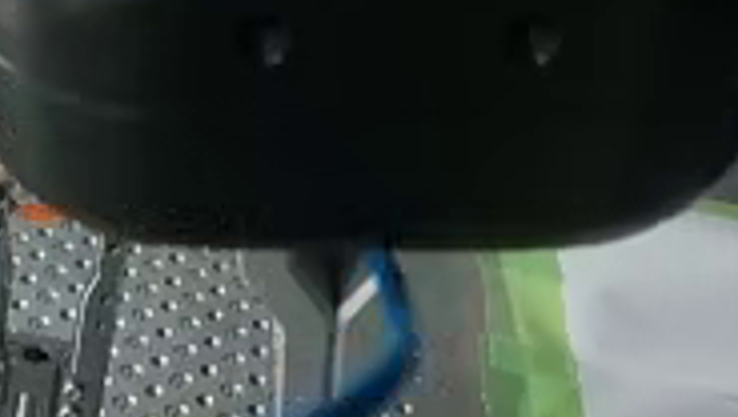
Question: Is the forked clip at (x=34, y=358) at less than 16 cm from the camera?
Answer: No

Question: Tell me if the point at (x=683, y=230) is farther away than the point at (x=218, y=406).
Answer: Yes

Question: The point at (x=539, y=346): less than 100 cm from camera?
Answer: Yes

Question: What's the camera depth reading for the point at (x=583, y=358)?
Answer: 56.1 cm

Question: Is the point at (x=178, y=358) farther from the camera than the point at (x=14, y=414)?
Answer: Yes

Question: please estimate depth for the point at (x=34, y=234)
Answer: 53.0 cm

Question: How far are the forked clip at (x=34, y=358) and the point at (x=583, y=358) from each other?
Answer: 34.3 cm

